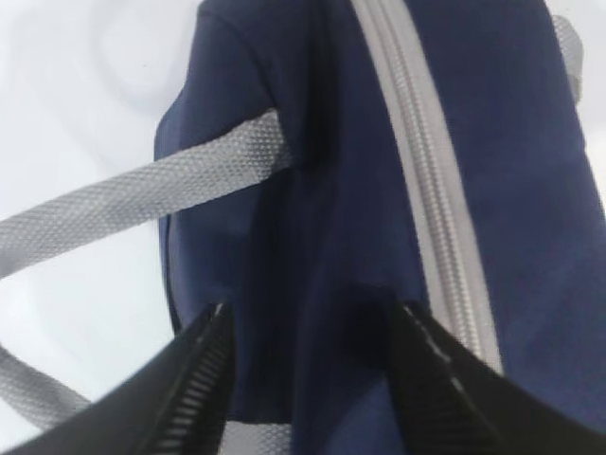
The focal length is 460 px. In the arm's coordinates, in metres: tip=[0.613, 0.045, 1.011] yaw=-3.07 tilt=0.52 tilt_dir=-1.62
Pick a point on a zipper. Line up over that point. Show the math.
Zipper: at (464, 308)
Where the gripper would land: (313, 349)
Gap right in the image: about 0.033 m
Gap up in the image: about 0.012 m
Image right, in the arm's axes = (cos(yaw), sin(yaw)) = (cos(-3.07), sin(-3.07)) = (-0.997, -0.072)
Image up, in the arm's axes = (-sin(yaw), cos(yaw)) = (0.072, -0.997)
Move = gap right * image right + gap up * image up = 0.033 * (-0.997, -0.072) + 0.012 * (0.072, -0.997) = (-0.032, -0.014) m
Goal = tip + move = (0.613, 0.045) + (-0.032, -0.014) = (0.581, 0.031) m
Distance to move = sqrt((-0.032)^2 + (-0.014)^2) = 0.035 m
Lined up to begin with (within 0.02 m)? 0.035 >= 0.02, so no
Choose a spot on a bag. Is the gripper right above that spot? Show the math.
Bag: at (366, 156)
Where the gripper would land: (313, 349)
Gap right in the image: about 0.012 m
Gap up in the image: about 0.048 m
Image right, in the arm's axes = (cos(yaw), sin(yaw)) = (cos(-3.07), sin(-3.07)) = (-0.997, -0.072)
Image up, in the arm's axes = (-sin(yaw), cos(yaw)) = (0.072, -0.997)
Move = gap right * image right + gap up * image up = 0.012 * (-0.997, -0.072) + 0.048 * (0.072, -0.997) = (-0.009, -0.049) m
Goal = tip + move = (0.613, 0.045) + (-0.009, -0.049) = (0.604, -0.004) m
Distance to move = sqrt((-0.009)^2 + (-0.049)^2) = 0.050 m
Lined up (within 0.02 m)? 0.050 >= 0.02, so no
